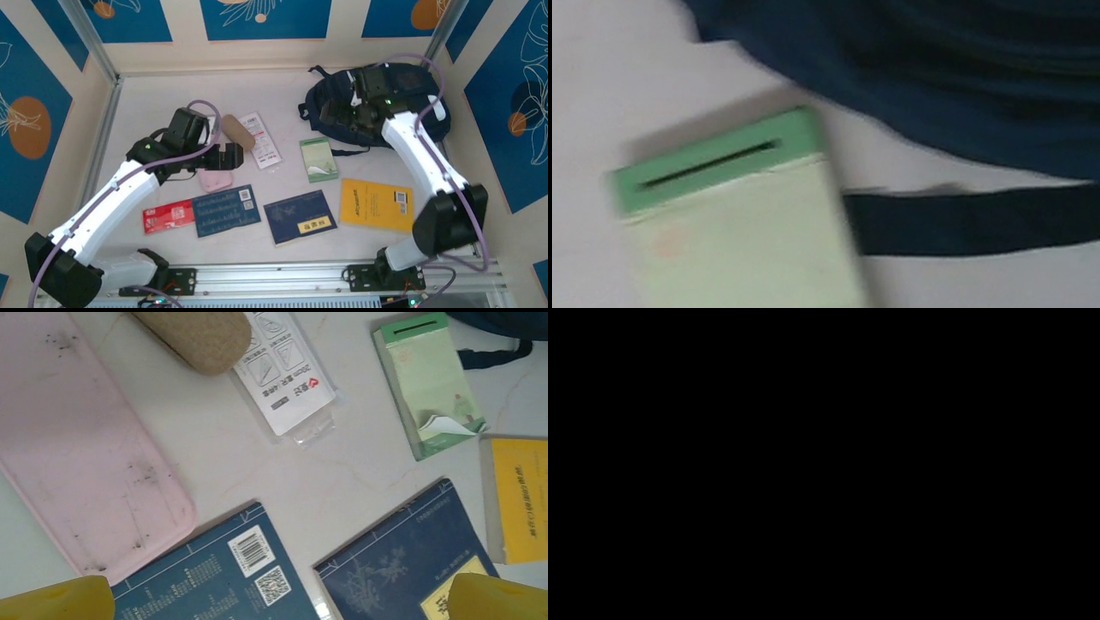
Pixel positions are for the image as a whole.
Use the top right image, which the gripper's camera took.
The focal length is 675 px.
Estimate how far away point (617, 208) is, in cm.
28.9
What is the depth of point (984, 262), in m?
0.257
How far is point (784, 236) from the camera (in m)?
0.265
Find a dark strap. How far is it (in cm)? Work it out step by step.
Pixel: (1025, 218)
Edge pixels: (1023, 189), (1025, 250)
Span in pixels = √((1025 - 1023)² + (250 - 189)²) = 61 px
True span ≈ 2.3 cm
Distance = focal length × true span / span in pixels = 675 × 2.3 / 61 = 25.5 cm
